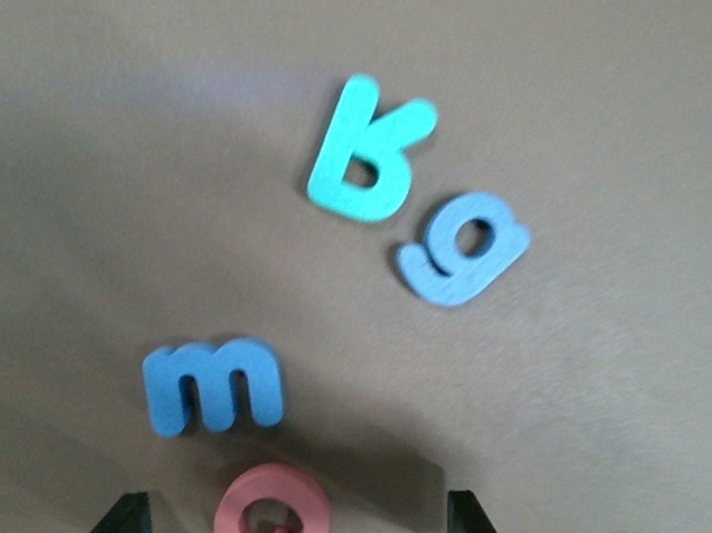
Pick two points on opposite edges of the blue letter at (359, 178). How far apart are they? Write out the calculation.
True span ≈ 2.8 cm
Edges: (345, 215), (386, 114)
Apparent span = √((386 - 345)² + (215 - 114)²) = 109 px
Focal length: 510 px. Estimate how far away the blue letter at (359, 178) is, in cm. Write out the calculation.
Distance = focal length · true span / apparent span = 510 · 2.8 / 109 = 13.1 cm
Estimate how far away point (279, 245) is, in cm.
14.2
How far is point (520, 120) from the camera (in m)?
0.139
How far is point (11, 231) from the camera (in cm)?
13.9
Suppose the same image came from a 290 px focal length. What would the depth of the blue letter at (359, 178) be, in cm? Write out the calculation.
Distance = focal length · true span / apparent span = 290 · 2.8 / 109 = 7.4 cm
